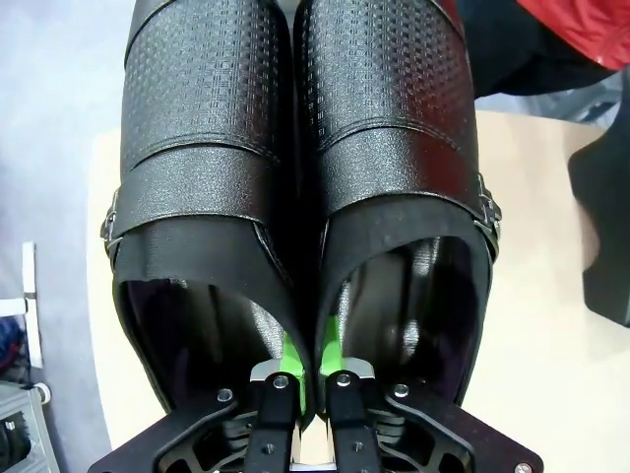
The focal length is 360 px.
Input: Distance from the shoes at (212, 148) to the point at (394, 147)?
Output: Roughly 58 mm.
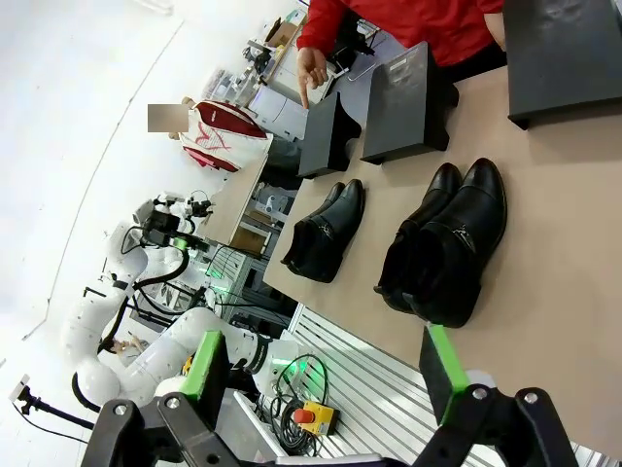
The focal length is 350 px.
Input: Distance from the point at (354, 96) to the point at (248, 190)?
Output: Roughly 2079 mm.
